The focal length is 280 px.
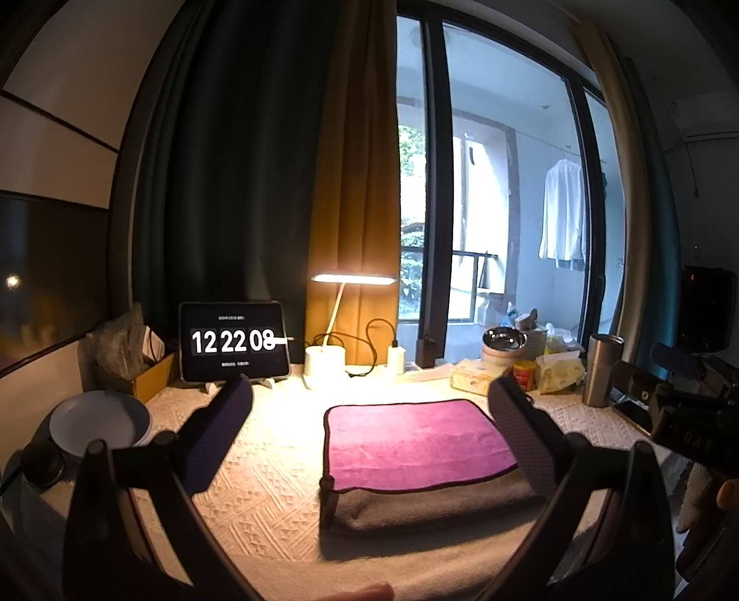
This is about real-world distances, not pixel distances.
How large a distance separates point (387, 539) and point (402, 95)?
108.3 centimetres

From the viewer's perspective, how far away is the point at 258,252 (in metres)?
0.588

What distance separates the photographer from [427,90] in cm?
75.7

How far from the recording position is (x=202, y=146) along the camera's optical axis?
0.515 m

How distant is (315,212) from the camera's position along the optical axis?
627mm

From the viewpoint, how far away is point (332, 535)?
211mm

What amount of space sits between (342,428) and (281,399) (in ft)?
0.507

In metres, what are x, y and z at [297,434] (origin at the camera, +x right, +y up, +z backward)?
(-0.110, -0.217, -0.404)

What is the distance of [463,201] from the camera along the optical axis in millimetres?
1028

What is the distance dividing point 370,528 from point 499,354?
50.8 centimetres

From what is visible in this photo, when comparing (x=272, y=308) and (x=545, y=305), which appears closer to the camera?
(x=272, y=308)

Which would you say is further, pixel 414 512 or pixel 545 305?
pixel 545 305

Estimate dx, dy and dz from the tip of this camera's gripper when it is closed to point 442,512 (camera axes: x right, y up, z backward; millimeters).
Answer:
(81, -193, -100)

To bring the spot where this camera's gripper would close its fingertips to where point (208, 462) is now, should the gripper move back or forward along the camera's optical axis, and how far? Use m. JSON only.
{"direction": "back", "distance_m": 0.064}

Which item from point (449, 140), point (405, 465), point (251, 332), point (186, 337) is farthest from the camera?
point (449, 140)

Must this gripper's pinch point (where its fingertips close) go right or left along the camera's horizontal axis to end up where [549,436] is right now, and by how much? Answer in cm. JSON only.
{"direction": "right", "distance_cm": 5.4}

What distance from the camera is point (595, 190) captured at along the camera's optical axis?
90.5 cm

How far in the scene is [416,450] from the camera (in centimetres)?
37.5

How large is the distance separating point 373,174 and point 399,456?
1.859 ft

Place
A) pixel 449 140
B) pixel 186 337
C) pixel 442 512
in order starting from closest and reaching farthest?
pixel 442 512, pixel 186 337, pixel 449 140

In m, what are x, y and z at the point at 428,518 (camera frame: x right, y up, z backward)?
(0.064, -0.229, -0.225)

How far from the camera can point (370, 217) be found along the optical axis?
0.628m

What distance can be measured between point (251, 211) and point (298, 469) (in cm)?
50.8

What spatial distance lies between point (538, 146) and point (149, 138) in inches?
58.27

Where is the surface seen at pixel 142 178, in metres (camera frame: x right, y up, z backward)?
(-0.522, 0.279, -0.460)

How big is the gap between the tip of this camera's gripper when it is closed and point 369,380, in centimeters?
54.3
